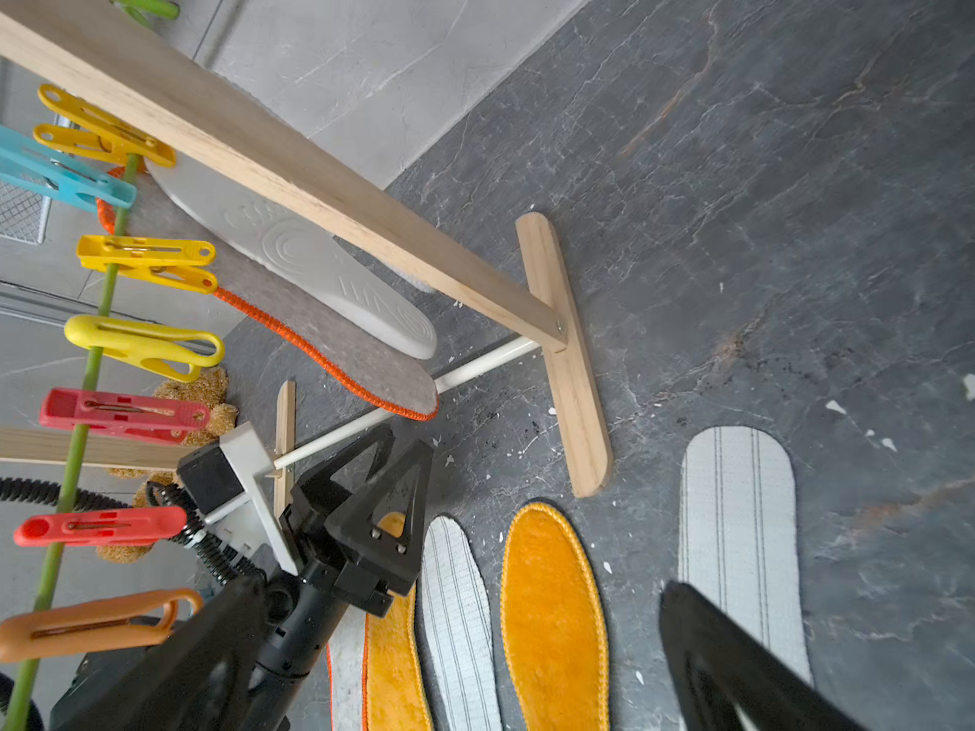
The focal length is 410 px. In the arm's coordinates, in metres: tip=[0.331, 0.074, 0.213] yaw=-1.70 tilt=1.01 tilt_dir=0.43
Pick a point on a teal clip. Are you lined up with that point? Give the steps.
Teal clip: at (10, 158)
Going straight down, the gripper lands at: (686, 554)
Error right in the image ≈ -0.178 m
Error up in the image ≈ 0.155 m
Image right, in the arm's axes = (cos(yaw), sin(yaw)) = (cos(-1.70), sin(-1.70)) = (-0.129, -0.992)
Image up, in the arm's axes = (-sin(yaw), cos(yaw)) = (0.992, -0.129)
Move = error right × image right + error up × image up = -0.178 × (-0.129, -0.992) + 0.155 × (0.992, -0.129) = (0.177, 0.157) m
New position = tip + move = (0.331, 0.074) + (0.177, 0.157) = (0.508, 0.231) m
Length of the move = √(0.177² + 0.157²) = 0.237 m
Lined up (within 0.02 m)? 0.237 ≥ 0.02, so no
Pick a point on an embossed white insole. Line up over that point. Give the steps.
Embossed white insole: at (270, 234)
Going straight down, the gripper lands at: (686, 554)
Error right in the image ≈ -0.179 m
Error up in the image ≈ 0.180 m
Image right, in the arm's axes = (cos(yaw), sin(yaw)) = (cos(-1.70), sin(-1.70)) = (-0.129, -0.992)
Image up, in the arm's axes = (-sin(yaw), cos(yaw)) = (0.992, -0.129)
Move = error right × image right + error up × image up = -0.179 × (-0.129, -0.992) + 0.180 × (0.992, -0.129) = (0.202, 0.154) m
New position = tip + move = (0.331, 0.074) + (0.202, 0.154) = (0.533, 0.228) m
Length of the move = √(0.202² + 0.154²) = 0.254 m
Lined up before the move (within 0.02 m)? 0.254 ≥ 0.02, so no
